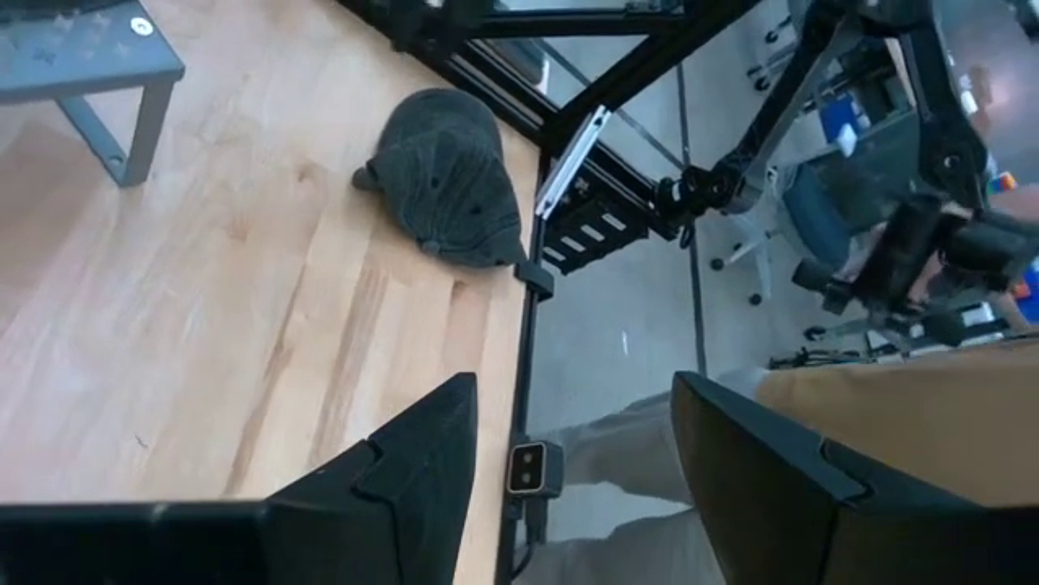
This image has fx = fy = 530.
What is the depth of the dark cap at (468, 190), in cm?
53.3
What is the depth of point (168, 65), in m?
0.28
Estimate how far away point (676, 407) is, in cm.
10.5
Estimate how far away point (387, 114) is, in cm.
56.0
